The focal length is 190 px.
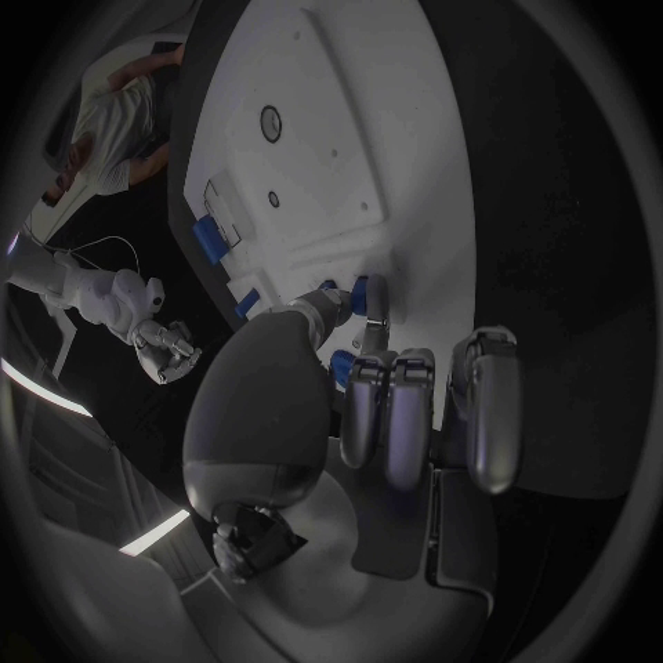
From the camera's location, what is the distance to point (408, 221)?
0.325 ft

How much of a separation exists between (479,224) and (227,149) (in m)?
0.222

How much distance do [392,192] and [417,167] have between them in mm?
19

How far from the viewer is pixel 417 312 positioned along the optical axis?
134mm

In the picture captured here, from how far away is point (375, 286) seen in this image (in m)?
0.124

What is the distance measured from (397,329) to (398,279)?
0.044m

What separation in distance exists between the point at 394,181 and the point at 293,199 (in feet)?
0.246

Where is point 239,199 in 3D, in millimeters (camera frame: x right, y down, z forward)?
(-105, -118, 172)

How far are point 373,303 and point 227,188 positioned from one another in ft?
0.599

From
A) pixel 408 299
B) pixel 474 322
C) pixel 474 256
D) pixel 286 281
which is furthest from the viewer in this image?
pixel 286 281

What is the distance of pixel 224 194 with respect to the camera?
0.160 m

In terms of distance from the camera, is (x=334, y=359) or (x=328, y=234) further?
(x=334, y=359)

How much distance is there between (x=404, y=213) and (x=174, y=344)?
35.9 centimetres

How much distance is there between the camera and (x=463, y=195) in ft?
0.237

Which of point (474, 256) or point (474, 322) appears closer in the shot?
point (474, 256)

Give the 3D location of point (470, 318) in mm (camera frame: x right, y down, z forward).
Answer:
(91, -8, 108)

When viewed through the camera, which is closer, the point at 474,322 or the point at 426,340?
the point at 474,322

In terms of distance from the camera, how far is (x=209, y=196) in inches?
6.68

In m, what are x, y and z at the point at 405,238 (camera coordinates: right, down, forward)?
(0.044, -0.047, 0.106)

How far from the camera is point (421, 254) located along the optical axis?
10.6cm

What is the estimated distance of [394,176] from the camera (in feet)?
0.287

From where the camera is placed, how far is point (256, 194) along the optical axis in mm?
144

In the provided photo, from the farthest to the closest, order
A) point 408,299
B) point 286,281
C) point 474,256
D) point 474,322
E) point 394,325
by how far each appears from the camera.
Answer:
1. point 286,281
2. point 394,325
3. point 408,299
4. point 474,322
5. point 474,256
